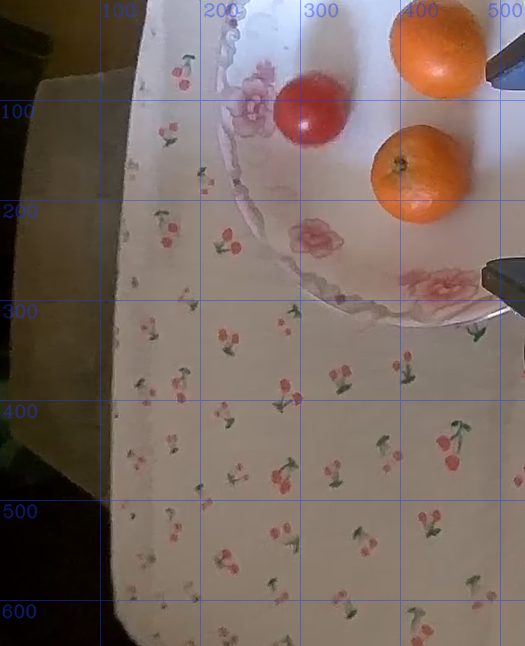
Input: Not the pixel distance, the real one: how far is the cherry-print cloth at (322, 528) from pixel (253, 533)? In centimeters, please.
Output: ~4.4 cm.
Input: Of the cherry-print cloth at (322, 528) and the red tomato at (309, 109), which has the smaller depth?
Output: The red tomato.
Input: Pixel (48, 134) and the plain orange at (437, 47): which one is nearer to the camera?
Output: The plain orange at (437, 47).
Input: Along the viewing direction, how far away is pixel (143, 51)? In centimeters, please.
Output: ~34.6 cm.
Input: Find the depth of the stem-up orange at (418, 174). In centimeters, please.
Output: ~21.0 cm.
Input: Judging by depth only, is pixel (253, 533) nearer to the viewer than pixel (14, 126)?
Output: Yes.
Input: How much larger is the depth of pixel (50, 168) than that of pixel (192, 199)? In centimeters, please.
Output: ~12.2 cm.
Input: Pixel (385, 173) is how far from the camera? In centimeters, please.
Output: ~21.6 cm.
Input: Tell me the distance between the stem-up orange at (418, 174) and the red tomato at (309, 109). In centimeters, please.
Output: ~5.5 cm.
